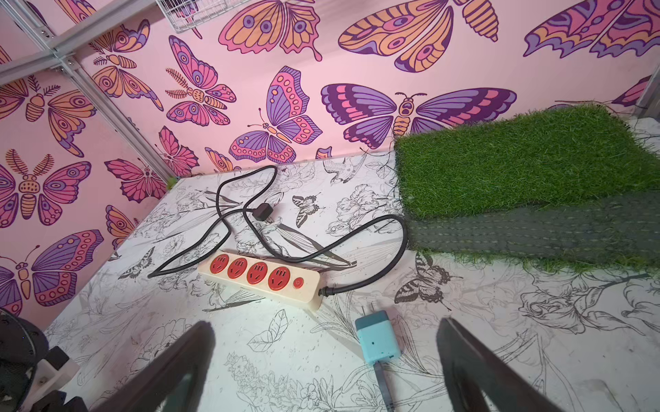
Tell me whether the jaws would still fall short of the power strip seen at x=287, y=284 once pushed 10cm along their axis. Yep.
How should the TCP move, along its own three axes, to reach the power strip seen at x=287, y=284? Left: 5.8cm, down: 17.0cm, forward: 19.7cm.
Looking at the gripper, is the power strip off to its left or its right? Left.
